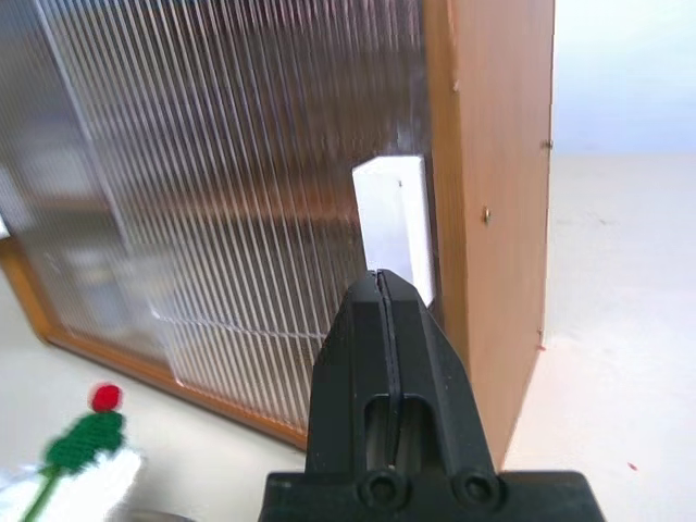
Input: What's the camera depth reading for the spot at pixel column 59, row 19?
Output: about 0.197 metres
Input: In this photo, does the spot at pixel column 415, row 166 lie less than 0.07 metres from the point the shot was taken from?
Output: nope
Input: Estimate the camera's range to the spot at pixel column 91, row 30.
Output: about 0.191 metres
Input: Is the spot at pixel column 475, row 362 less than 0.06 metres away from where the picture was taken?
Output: nope
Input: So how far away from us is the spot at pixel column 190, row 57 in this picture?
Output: about 0.171 metres
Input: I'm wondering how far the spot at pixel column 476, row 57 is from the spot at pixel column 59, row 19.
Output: about 0.198 metres
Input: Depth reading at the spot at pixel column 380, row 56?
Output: about 0.133 metres
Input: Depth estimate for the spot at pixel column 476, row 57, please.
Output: about 0.108 metres
